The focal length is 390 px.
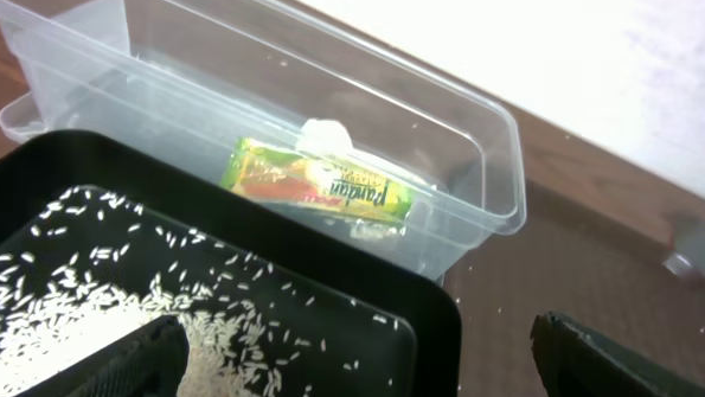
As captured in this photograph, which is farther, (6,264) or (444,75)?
(444,75)

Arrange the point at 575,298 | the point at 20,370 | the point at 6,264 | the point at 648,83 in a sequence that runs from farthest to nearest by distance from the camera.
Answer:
the point at 648,83 → the point at 575,298 → the point at 6,264 → the point at 20,370

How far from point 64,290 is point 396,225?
0.625 feet

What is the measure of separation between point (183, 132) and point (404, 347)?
0.645ft

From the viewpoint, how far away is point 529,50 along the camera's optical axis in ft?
1.695

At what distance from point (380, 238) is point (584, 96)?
0.453 meters

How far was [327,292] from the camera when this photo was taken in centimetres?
26.4

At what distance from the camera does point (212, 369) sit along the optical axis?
0.685ft

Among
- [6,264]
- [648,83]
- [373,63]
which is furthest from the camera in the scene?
[648,83]

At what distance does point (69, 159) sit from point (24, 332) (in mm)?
104

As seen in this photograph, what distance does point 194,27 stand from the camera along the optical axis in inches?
12.45

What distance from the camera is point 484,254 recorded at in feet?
1.102

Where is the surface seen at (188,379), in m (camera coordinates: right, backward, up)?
(-0.086, -0.201, -0.095)

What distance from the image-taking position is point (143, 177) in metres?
0.247

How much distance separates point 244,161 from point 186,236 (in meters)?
0.066

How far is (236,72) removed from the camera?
1.119ft

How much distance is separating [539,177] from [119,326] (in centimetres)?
43.4

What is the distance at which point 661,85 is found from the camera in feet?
1.638

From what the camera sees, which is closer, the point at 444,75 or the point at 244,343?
the point at 244,343

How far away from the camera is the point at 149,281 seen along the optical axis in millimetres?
229

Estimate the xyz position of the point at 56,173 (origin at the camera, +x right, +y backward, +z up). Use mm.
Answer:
(-185, -240, 15)

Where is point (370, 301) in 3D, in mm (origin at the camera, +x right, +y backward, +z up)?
(12, -267, -71)

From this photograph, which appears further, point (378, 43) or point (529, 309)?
point (378, 43)
